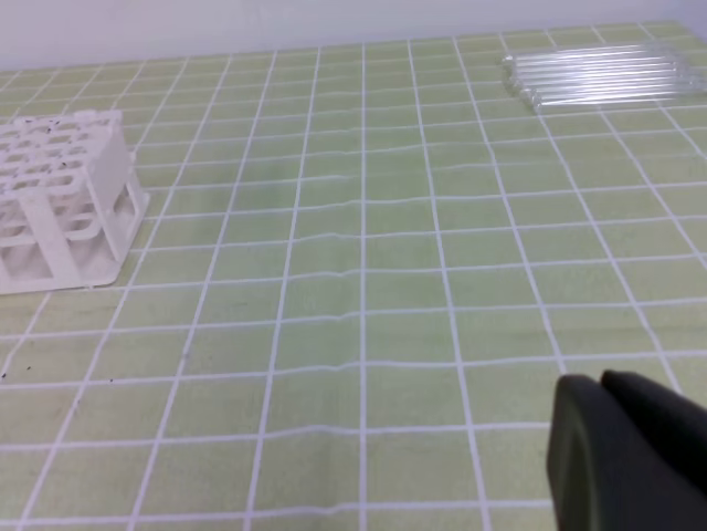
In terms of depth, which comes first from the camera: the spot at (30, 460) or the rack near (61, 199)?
the spot at (30, 460)
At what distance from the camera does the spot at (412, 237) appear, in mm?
422 mm
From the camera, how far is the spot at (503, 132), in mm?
528 mm
